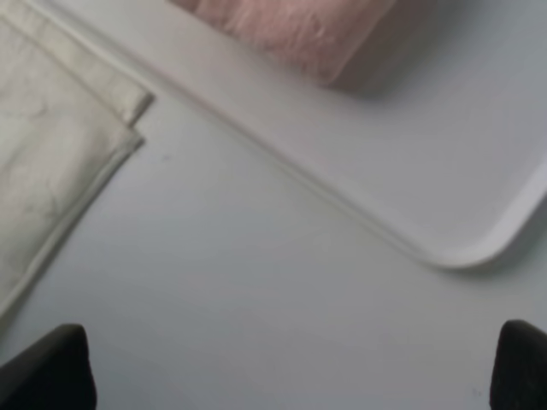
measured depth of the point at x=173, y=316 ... 304 millimetres
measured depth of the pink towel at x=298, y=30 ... 248 millimetres
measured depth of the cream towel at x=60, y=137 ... 315 millimetres
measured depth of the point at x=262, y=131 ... 304 millimetres
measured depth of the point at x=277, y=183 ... 299 millimetres
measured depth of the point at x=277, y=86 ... 305 millimetres
